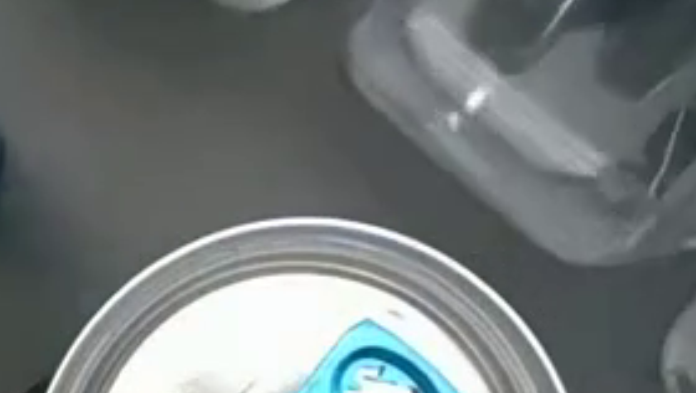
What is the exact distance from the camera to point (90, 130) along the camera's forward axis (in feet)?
1.11

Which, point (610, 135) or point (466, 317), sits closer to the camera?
point (466, 317)

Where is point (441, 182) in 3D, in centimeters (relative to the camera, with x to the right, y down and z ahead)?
(3.6, -0.5, 34.4)

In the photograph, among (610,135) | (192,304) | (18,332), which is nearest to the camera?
(192,304)

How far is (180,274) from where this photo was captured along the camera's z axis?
0.08 m

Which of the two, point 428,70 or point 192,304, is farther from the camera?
point 428,70

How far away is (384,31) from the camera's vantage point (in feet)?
1.19

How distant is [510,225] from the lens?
13.45 inches

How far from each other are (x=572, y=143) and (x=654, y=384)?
101 millimetres

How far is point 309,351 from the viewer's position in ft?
0.27

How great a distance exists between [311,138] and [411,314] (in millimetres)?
266

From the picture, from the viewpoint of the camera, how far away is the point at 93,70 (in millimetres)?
346

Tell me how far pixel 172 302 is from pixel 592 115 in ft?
1.00

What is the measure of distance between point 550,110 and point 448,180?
0.05m

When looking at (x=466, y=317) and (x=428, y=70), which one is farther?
(x=428, y=70)

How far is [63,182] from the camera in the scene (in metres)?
0.33

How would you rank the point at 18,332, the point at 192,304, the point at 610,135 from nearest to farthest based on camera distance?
the point at 192,304
the point at 18,332
the point at 610,135

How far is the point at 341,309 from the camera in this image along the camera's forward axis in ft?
0.27

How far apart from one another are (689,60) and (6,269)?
299mm

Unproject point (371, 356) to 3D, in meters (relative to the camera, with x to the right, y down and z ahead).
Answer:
(0.002, 0.016, 0.079)

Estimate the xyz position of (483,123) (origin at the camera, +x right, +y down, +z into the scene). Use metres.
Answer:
(0.054, -0.030, 0.355)

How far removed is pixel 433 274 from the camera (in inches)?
3.28

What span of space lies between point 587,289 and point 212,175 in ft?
0.51
